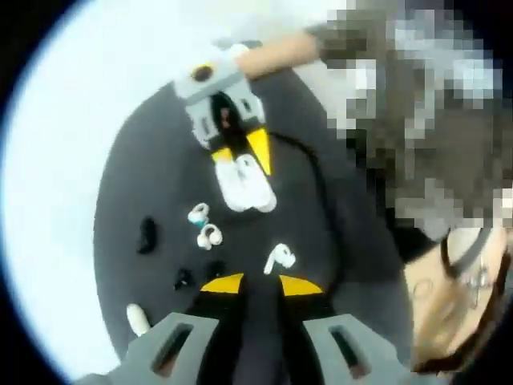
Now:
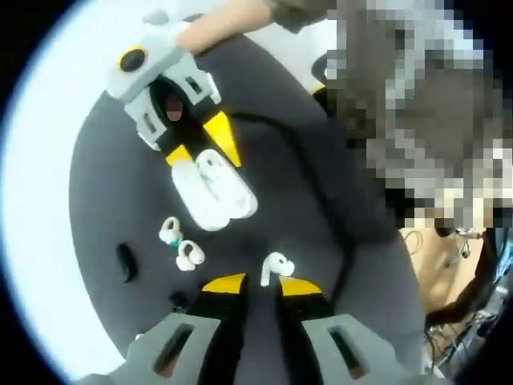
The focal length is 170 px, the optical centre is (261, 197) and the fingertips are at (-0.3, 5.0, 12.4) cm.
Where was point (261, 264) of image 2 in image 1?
[268, 253]
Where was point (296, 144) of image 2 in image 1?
[315, 164]
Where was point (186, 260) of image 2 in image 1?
[205, 239]
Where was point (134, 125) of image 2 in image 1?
[191, 124]
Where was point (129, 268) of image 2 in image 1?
[148, 239]
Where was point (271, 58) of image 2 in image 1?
[309, 93]
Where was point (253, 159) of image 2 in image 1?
[280, 170]
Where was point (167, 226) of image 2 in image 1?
[198, 209]
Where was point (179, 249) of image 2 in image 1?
[201, 230]
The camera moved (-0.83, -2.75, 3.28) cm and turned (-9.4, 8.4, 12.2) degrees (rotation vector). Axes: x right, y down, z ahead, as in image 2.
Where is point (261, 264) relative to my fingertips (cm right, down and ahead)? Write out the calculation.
Match in image 1: (268, 253)
Lens distortion: small
Corrected for the turn = (268, 253) rotated by (9.4, -8.4, -12.2) degrees = (252, 224)
Parallax in y = 224 - 264 = -40 px
Pixels from centre = 224 - 197 = 27 px
Depth = (focal length * move down - pixels from centre * move ahead) / parallax = (170 * (-2.75) - 27 * 3.28) / (-40) = (-467.5 - 88.56) / (-40) = -556.06 / (-40) = 13.9 cm
Right of the camera ≈ 0.0 cm
Down from the camera ≈ 5.8 cm
From the fingertips = (right, down, depth) - fingertips = (0.0, 5.8, 13.9) - (-0.3, 5.0, 12.4) = (0.3, 0.8, 1.5) cm
Would the fingertips close on that exact spot? maybe
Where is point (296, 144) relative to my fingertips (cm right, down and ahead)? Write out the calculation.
Match in image 1: (315, 164)
Lens distortion: small
Corrected for the turn = (315, 164) rotated by (9.4, -8.4, -12.2) degrees = (280, 127)
Parallax in y = 127 - 144 = -17 px
Pixels from centre = 127 - 197 = -70 px
Depth = (focal length * move down - pixels from centre * move ahead) / parallax = (170 * (-2.75) - (-70) * 3.28) / (-17) = (-467.5 - (-229.6)) / (-17) = -237.9 / (-17) = 14.0 cm
Right of the camera ≈ 3.0 cm
Down from the camera ≈ -4.6 cm
From the fingertips = (right, down, depth) - fingertips = (3.0, -4.6, 14.0) - (-0.3, 5.0, 12.4) = (3.3, -9.6, 1.6) cm
Would the fingertips close on that exact spot? no
